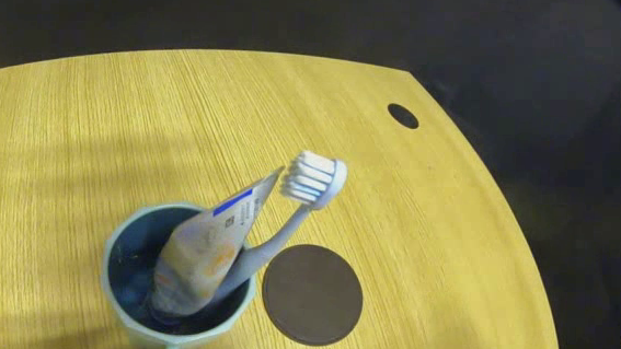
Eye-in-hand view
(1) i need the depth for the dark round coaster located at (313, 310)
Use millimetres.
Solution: Roughly 282 millimetres from the viewpoint.
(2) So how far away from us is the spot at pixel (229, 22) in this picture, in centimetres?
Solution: The depth is 42.5 centimetres.
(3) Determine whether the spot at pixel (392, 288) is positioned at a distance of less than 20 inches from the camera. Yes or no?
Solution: yes
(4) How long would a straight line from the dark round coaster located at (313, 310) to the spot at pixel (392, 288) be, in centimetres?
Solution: I'd say 10.1 centimetres.
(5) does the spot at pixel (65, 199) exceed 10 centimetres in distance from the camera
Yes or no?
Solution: yes
